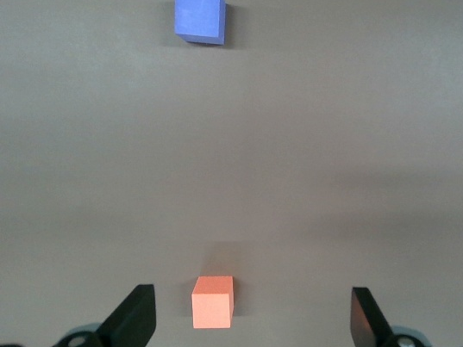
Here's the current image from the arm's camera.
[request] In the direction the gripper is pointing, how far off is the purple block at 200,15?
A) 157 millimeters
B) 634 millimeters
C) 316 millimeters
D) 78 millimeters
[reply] C
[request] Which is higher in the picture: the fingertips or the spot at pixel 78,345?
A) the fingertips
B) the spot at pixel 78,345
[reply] A
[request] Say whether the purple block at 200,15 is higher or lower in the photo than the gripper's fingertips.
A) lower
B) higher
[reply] B
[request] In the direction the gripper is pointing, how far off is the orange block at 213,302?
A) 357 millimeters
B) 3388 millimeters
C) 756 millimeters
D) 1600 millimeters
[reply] A
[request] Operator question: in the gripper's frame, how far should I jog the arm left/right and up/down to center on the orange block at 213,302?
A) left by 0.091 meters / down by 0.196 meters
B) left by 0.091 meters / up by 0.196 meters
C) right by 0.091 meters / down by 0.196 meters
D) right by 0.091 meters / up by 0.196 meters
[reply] A
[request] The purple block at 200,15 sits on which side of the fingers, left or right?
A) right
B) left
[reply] B
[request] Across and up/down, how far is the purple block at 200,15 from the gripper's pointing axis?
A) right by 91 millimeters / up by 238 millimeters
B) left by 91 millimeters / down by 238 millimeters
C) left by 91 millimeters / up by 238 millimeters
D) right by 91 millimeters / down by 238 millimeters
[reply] C
